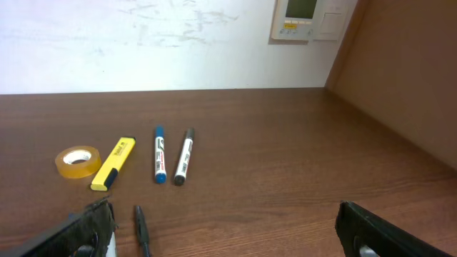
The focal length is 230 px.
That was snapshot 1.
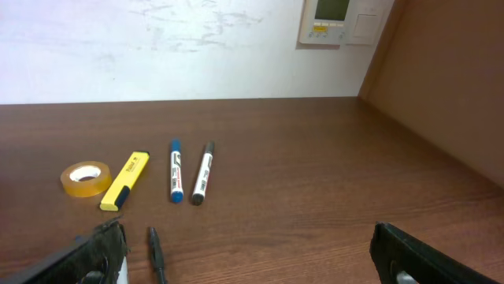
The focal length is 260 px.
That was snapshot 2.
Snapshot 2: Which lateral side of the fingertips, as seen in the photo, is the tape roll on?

Left.

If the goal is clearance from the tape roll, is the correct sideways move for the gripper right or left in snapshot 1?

Right.

